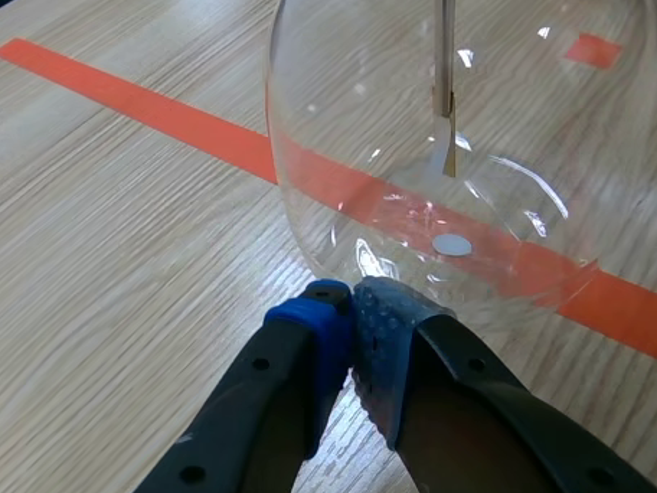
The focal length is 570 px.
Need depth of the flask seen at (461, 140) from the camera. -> Around 215mm.
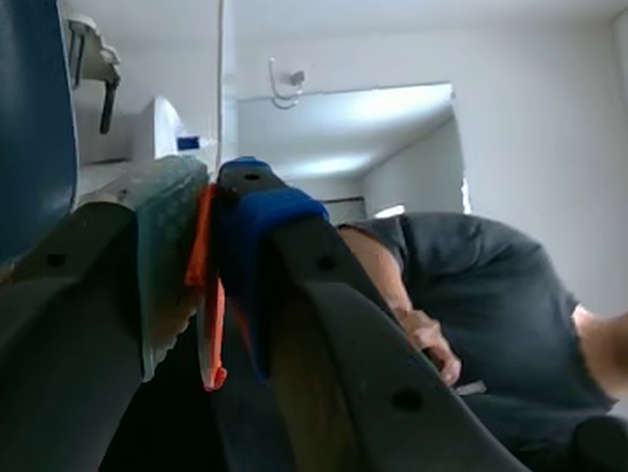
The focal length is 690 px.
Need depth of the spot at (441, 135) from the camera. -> Around 2928mm.
